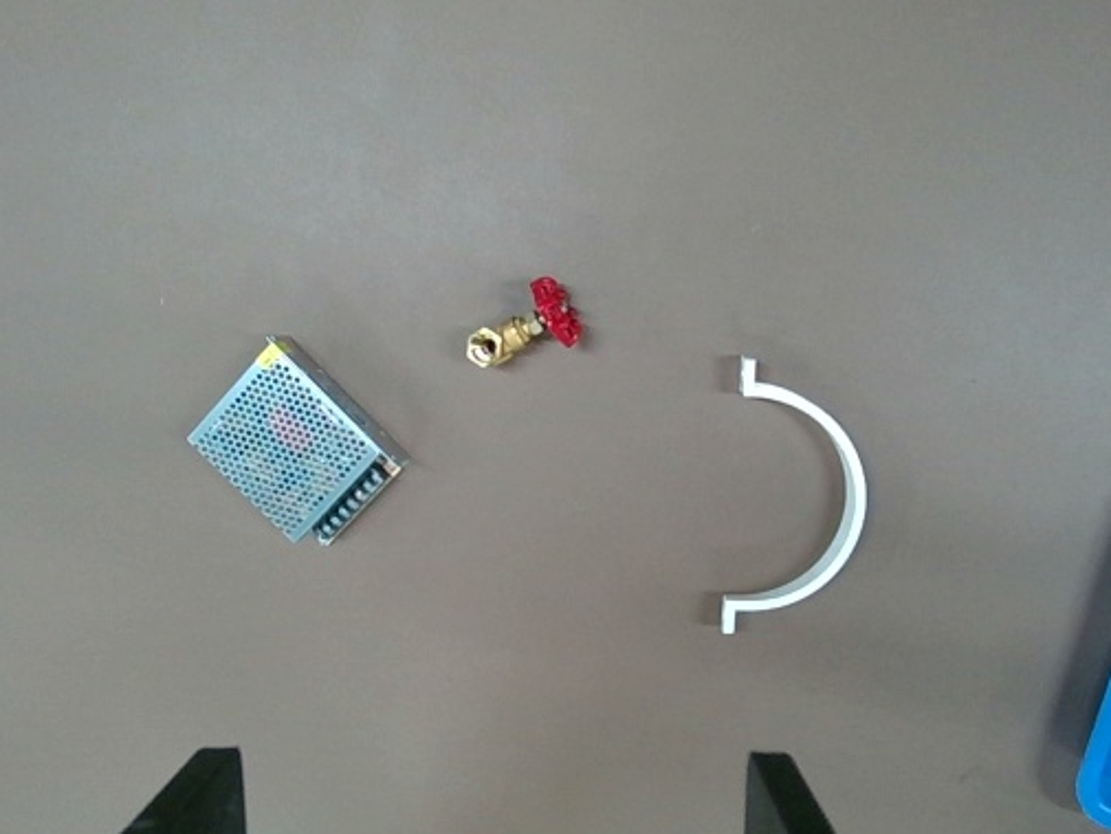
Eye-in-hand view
<question>Would a gripper entering from the left border of the photo reach the white curved bracket seen at (828, 566) sooner than one entering from the right border?</question>
<answer>no</answer>
<question>In a left-right mirrored copy of this photo, which side shows the perforated metal power supply box seen at (284, 434), left or right?</question>
<answer>right</answer>
<question>Would a gripper starting at the right edge of the image have more or less risk of hitting the white curved bracket seen at (828, 566) than one at the left edge?</question>
<answer>more</answer>
